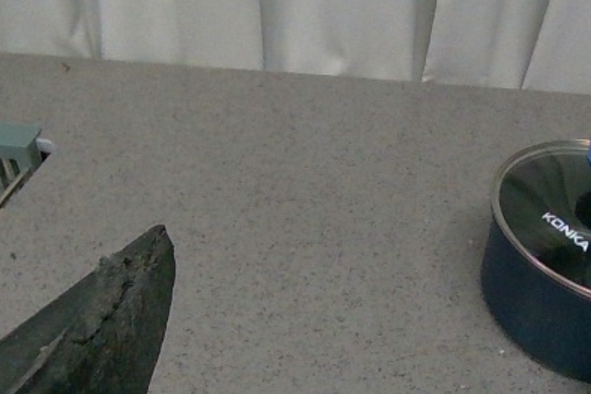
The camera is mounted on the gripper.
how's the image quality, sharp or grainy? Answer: It's a bit soft and grainy, with fairly muted colours.
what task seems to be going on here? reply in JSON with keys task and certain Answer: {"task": "unclear, no object is visibly being held or moved", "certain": false}
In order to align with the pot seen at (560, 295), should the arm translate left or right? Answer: Right.
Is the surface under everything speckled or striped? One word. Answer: Speckled
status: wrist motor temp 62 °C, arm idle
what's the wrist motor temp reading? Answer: 62 °C
